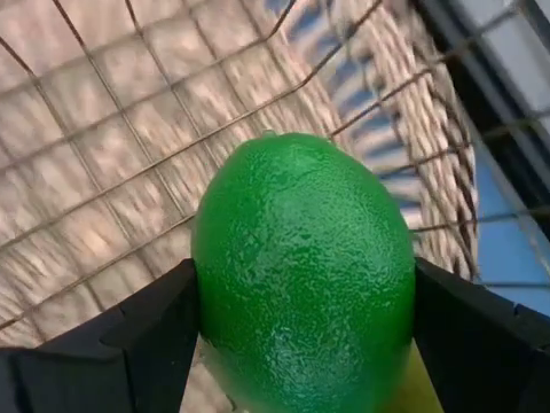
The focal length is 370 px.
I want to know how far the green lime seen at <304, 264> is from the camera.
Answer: It's 8.1 cm away.
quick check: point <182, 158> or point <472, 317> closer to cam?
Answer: Going with point <472, 317>.
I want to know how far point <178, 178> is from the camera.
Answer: Its depth is about 17.0 cm.
